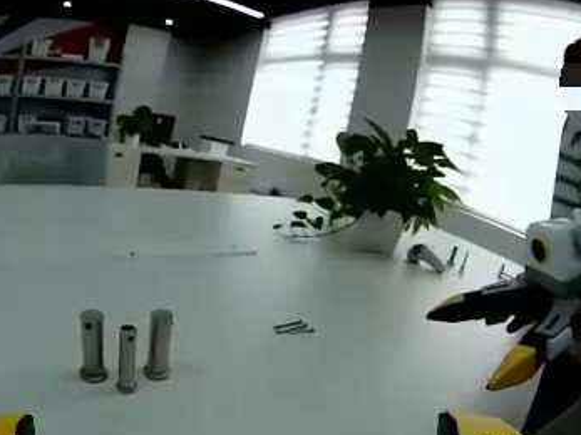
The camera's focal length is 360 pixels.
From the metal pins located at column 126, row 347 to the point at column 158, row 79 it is 572.4 cm.
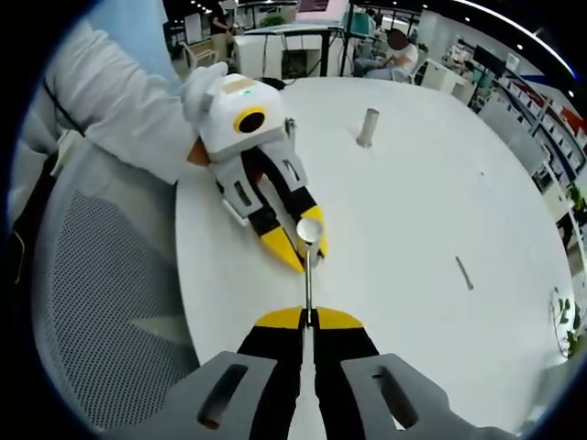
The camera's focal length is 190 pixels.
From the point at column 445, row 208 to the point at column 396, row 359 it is 26.7 cm.
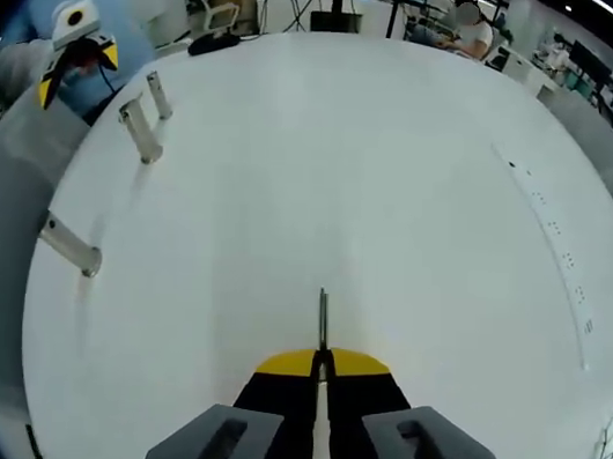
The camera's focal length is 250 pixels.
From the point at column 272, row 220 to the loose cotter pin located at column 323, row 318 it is 7.4 cm.
